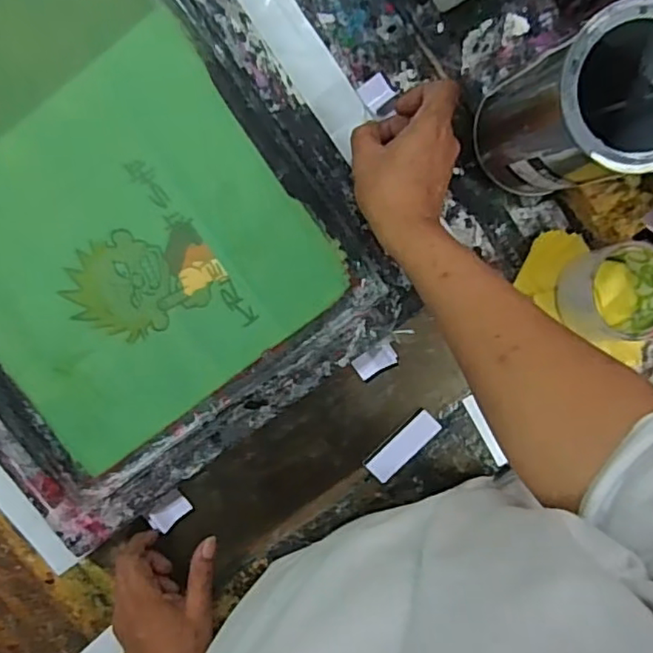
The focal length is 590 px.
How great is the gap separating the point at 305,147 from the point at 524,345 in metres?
0.247

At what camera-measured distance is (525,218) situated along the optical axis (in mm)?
589

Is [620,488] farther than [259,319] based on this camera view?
No

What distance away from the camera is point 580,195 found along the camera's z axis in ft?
1.839

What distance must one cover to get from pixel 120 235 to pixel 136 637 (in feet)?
1.202

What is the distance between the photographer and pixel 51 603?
0.542 meters

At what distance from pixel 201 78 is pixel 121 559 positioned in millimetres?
438

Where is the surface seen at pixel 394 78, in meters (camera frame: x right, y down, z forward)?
(0.056, -0.223, 0.555)

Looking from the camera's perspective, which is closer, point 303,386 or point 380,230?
point 380,230

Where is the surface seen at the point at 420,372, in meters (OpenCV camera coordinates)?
(0.086, 0.045, 0.583)

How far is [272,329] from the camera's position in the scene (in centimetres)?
55.4

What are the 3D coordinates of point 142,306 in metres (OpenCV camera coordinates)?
(-0.172, -0.018, 0.529)

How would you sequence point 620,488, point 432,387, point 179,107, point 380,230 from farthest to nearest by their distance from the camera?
point 432,387 > point 179,107 > point 380,230 > point 620,488

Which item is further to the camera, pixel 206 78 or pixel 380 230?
pixel 206 78

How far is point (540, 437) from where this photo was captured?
37.0 cm

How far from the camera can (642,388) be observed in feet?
1.176

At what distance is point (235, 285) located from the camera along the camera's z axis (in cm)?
54.4

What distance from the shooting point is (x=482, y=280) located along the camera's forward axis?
42.7 centimetres

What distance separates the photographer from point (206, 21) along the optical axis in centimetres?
49.1

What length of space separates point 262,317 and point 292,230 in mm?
84

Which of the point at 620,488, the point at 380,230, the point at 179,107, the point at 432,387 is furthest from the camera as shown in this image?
the point at 432,387

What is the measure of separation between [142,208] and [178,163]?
0.052 m

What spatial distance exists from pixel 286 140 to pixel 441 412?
0.966ft
